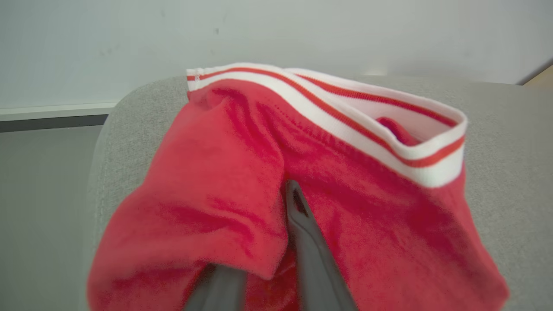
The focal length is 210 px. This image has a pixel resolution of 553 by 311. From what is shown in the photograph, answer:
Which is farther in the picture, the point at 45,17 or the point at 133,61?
the point at 133,61

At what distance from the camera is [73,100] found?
442 millimetres

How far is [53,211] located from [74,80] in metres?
0.270

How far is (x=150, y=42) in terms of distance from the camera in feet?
1.213

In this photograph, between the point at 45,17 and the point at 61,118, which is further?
the point at 61,118

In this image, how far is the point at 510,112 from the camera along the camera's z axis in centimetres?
22.6

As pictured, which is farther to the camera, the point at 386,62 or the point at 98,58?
the point at 386,62

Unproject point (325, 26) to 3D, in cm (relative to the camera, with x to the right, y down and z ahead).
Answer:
(9.6, -27.8, 40.2)

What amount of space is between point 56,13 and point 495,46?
87.0cm

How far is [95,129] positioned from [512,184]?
0.756 m

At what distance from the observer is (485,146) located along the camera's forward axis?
0.194 meters

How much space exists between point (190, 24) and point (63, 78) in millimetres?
280

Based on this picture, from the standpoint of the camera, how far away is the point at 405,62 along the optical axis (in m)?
0.503

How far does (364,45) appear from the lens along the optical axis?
0.452 m

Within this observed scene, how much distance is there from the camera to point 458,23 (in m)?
0.421

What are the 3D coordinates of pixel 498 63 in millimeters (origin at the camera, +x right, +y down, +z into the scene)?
(577, -281, 517)

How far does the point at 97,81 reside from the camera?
16.35 inches
